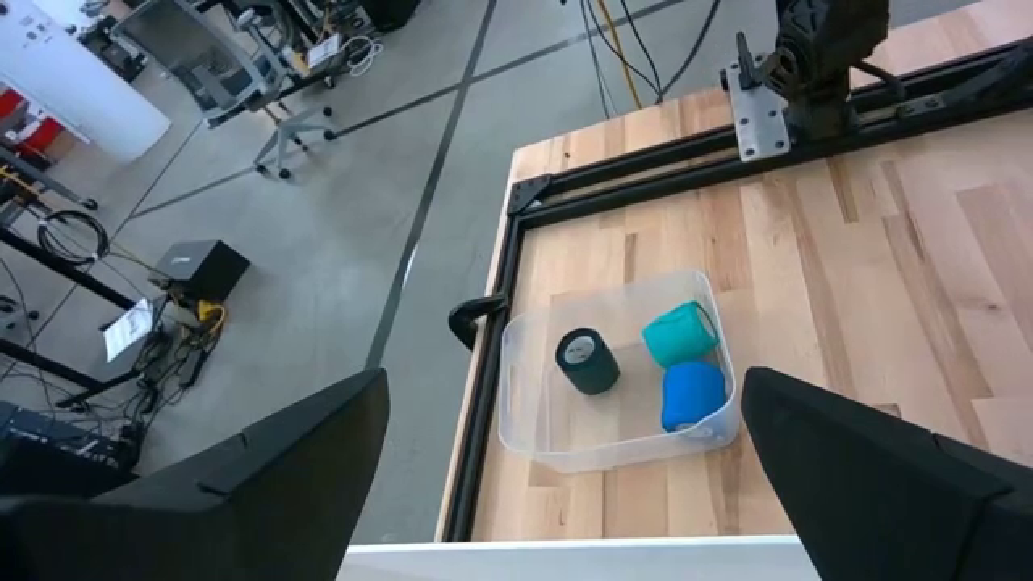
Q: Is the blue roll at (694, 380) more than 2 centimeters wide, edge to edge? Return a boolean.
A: true
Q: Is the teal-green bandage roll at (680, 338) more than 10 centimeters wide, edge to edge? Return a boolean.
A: false
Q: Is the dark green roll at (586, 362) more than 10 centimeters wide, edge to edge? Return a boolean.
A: false
